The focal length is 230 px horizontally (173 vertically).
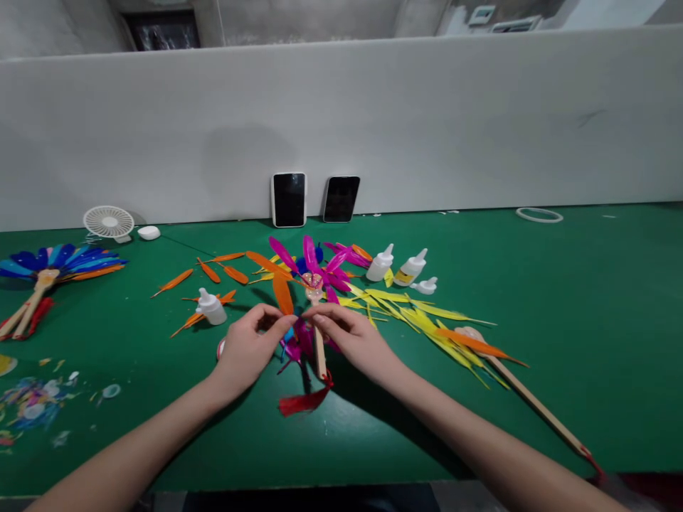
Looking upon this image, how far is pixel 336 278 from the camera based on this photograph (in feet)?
1.426

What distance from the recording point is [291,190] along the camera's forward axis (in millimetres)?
530

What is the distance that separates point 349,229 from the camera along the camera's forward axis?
60.5 centimetres

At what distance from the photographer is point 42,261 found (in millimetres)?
295

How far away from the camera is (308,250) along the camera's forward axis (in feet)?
1.099

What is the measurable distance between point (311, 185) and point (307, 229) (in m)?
0.136

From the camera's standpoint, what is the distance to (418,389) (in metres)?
0.235

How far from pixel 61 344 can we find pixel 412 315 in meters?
0.525

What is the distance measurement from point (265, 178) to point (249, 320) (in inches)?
17.00

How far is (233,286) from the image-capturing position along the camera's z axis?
1.238 ft

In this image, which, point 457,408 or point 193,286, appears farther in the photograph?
point 193,286

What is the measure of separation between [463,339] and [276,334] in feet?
0.865

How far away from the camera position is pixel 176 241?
1.538 ft

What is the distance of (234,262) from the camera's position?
1.422ft

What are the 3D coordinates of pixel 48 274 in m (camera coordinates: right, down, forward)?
(-0.521, 0.044, 0.281)

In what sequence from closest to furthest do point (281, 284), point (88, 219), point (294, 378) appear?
point (281, 284), point (294, 378), point (88, 219)

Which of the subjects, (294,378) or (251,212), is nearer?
(294,378)

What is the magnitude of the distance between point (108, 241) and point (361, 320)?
0.621m

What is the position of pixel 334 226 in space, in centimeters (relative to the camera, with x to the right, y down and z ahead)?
(-2.1, -10.2, 61.2)

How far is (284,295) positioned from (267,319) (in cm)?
5.1

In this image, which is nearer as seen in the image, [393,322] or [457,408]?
[457,408]

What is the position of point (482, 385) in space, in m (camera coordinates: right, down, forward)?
(0.156, 0.200, 0.327)

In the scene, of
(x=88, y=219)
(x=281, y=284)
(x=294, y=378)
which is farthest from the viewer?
(x=88, y=219)
